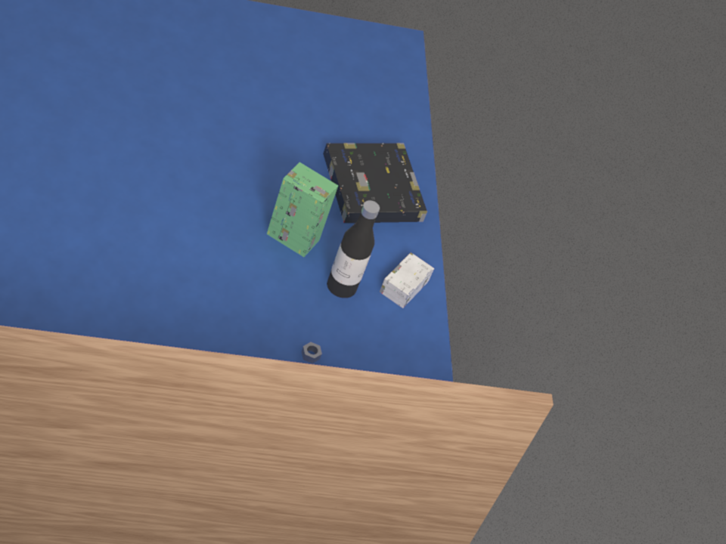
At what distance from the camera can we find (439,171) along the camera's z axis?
4.08 meters

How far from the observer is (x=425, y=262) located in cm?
287.5

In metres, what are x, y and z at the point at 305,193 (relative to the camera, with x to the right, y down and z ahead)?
(-0.108, -0.146, 2.753)

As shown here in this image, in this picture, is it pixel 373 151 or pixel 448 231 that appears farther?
pixel 448 231

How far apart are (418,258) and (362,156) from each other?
0.930 feet

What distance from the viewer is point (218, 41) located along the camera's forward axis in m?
3.20

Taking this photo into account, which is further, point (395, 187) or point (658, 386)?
point (658, 386)

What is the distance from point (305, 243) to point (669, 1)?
8.115 feet

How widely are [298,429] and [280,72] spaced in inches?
44.92

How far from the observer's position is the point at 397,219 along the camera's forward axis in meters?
2.98

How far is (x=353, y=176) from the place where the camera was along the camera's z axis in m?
2.99

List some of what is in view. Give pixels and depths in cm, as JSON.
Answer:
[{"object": "bottle", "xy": [354, 254], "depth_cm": 272.5}, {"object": "box", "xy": [302, 209], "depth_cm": 278.4}]

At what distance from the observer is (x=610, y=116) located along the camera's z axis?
441.5 centimetres

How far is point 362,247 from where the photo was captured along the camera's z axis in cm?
271.5

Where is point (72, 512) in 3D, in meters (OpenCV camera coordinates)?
(-0.482, 0.399, 2.439)

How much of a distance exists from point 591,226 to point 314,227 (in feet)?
4.87

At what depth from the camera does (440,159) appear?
161.87 inches

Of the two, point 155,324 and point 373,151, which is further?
point 373,151
